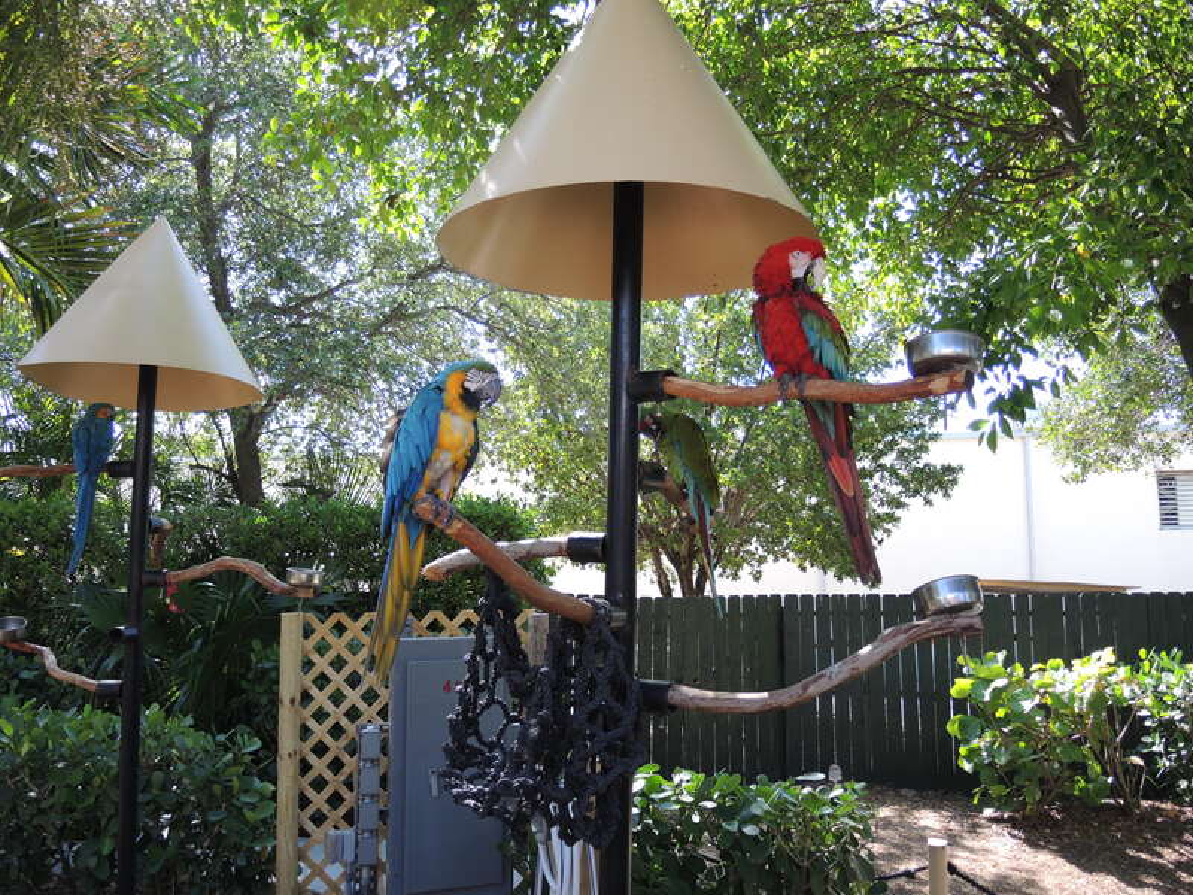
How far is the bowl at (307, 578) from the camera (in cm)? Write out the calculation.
Endpoints: (286, 575), (322, 580)
True span ≈ 16.6 cm
Span in pixels = √((322 - 286)² + (580 - 575)²) = 36 px
Focal length ≈ 960 px
Distance = focal length · true span / span in pixels = 960 · 16.6 / 36 = 442.7 cm
